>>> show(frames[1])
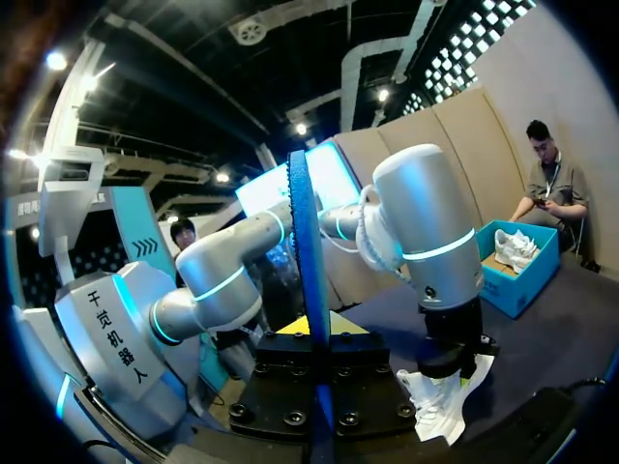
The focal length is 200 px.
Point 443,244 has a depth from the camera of 0.19 m.
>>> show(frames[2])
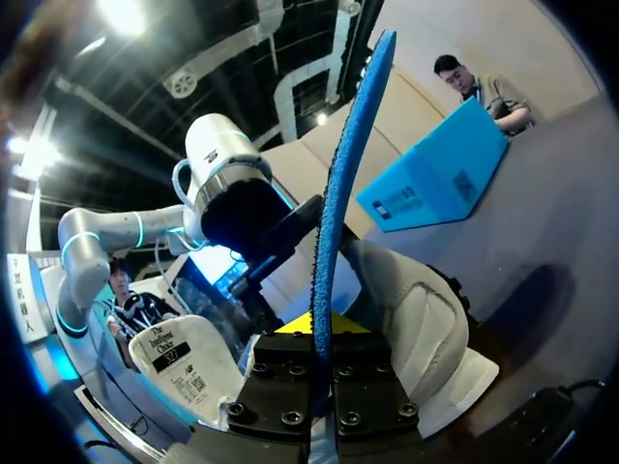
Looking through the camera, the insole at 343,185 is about 0.07 m away.
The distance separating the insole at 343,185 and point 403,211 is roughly 0.39 m.
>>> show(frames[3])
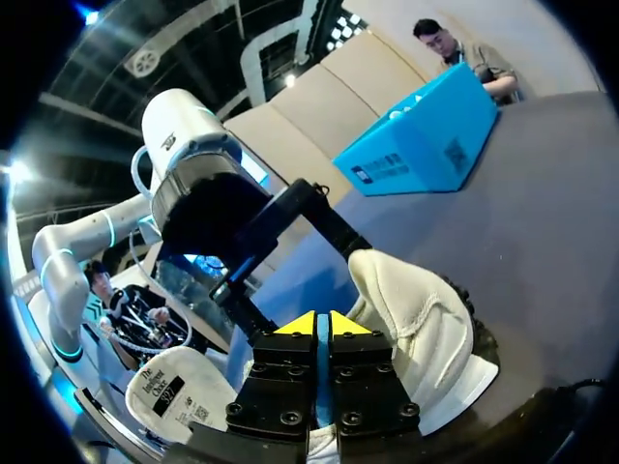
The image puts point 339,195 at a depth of 2.09 m.
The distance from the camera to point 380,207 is 0.45 m.
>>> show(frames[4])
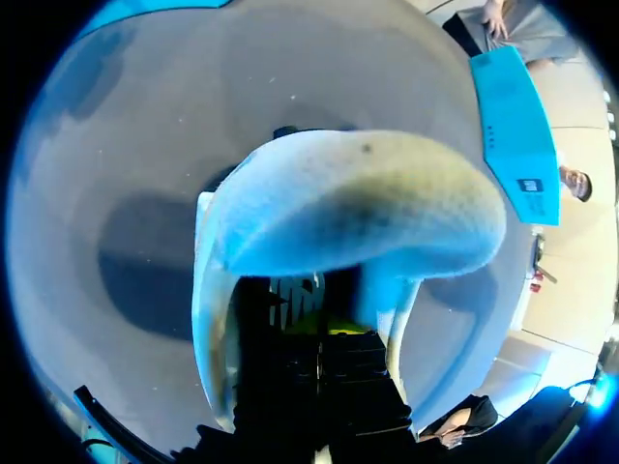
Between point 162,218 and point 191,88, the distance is 0.09 m.
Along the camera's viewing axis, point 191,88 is 0.09 m out.
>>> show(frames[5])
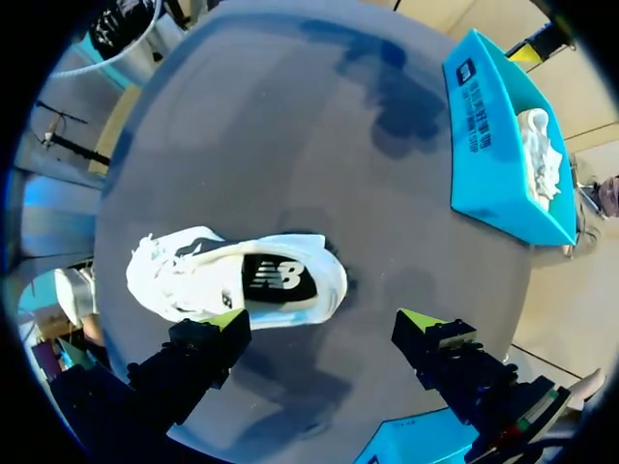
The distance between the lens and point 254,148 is 0.24 m.
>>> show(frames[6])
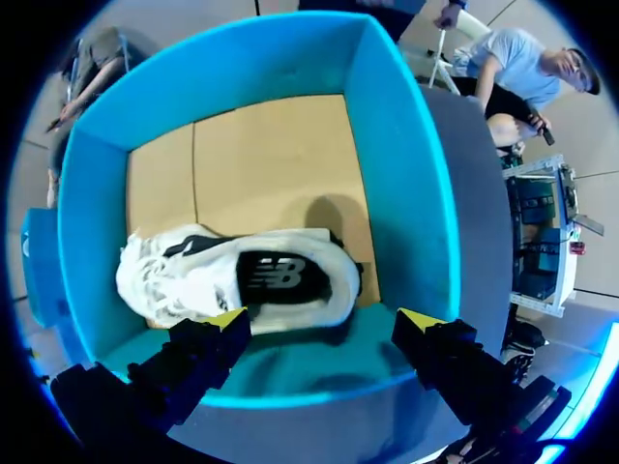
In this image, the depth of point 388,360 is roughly 0.13 m.
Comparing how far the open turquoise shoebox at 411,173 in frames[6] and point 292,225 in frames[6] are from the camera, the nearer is the open turquoise shoebox at 411,173 in frames[6].
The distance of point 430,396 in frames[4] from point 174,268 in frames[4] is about 0.47 m.
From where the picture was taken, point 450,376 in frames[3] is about 0.07 m away.
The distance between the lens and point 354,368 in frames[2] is 0.07 m.
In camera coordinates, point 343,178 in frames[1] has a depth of 1.84 m.
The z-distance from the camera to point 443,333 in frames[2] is 0.08 m.
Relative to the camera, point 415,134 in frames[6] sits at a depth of 0.11 m.
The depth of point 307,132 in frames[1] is 4.37 m.
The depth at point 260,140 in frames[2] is 4.79 m.
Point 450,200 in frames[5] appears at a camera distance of 0.27 m.
